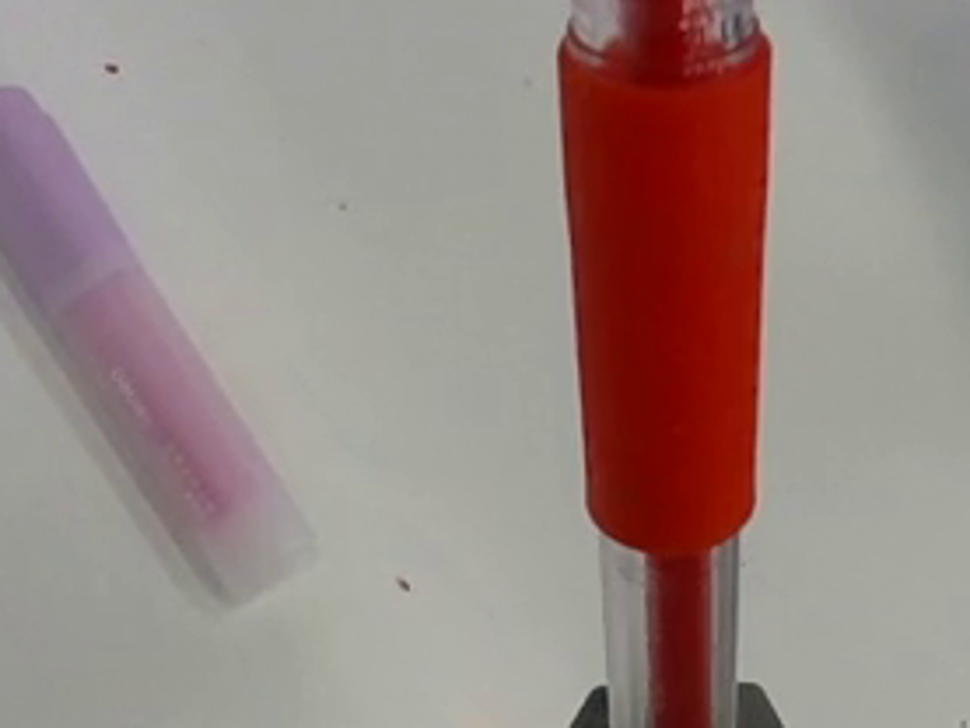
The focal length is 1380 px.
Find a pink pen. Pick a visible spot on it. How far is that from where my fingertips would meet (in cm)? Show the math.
Where the fingertips would meet: at (673, 717), depth ~ 14.9 cm
Pink pen: at (159, 400), depth ~ 28.9 cm
Forward = object depth - fingertip depth = 28.9 - 14.9 = 14.0 cm
Right of the fingertips ~ -11.0 cm
Down from the fingertips ~ -4.9 cm
Distance = sqrt(forward**2 + right**2 + down**2) = sqrt(14.0**2 + (-11.0)**2 + (-4.9)**2) = 18.5 cm
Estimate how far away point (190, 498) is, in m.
0.291
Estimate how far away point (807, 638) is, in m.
0.387
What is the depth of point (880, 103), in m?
0.467
